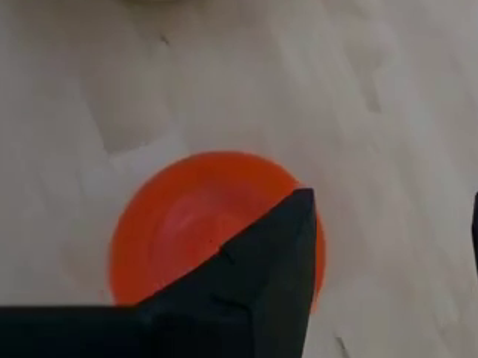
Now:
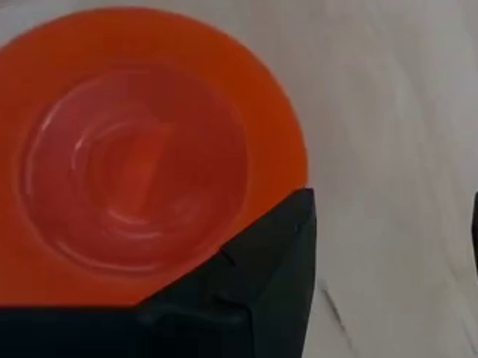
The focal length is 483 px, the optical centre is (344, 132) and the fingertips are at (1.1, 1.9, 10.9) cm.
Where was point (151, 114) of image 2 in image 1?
[225, 211]
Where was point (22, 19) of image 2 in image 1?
[153, 155]
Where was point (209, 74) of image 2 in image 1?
[263, 188]
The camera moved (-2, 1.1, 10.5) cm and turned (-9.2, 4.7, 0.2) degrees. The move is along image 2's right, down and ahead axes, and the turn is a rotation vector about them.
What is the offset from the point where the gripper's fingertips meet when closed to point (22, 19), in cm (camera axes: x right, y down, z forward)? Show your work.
Same point in image 1: (153, 155)
Lens distortion: small
Corrected for the turn = (153, 155) rotated by (9.2, -4.7, -0.2) degrees = (104, 77)
Shift in x = 104 - 22 = 82 px
Pixels from centre = 104 - 344 = -240 px
Depth = (focal length * move right - pixels from centre * move ahead) / shift = (483 * (-2) - (-240) * 10.5) / 82 = (-966 - (-2520)) / 82 = 1554 / 82 = 19.0 cm
Right of the camera ≈ -12.9 cm
Down from the camera ≈ -4.5 cm
From the fingertips = (right, down, depth) - fingertips = (-12.9, -4.5, 19.0) - (1.1, 1.9, 10.9) = (-14.0, -6.4, 8.1) cm
Between the fingers? no
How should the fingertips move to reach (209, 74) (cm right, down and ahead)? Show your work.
Same point in image 1: (263, 188)
Lens distortion: small
Corrected for the turn = (263, 188) rotated by (9.2, -4.7, -0.2) degrees = (222, 111)
Shift in y = 111 - 74 = 37 px
Pixels from centre = 111 - 132 = -21 px
Depth = (focal length * move down - pixels from centre * move ahead) / shift = (483 * 1.1 - (-21) * 10.5) / 37 = (531.3 - (-220.5)) / 37 = 751.8 / 37 = 20.3 cm
Right of the camera = (x - centre x) * depth / focal length = (209 - 344) * 20.3 / 483 = -5.7 cm
Down from the camera = (y - centre y) * depth / focal length = (74 - 132) * 20.3 / 483 = -2.4 cm
From the fingertips = (right, down, depth) - fingertips = (-5.7, -2.4, 20.3) - (1.1, 1.9, 10.9) = (-6.8, -4.3, 9.4) cm
Between the fingers? no
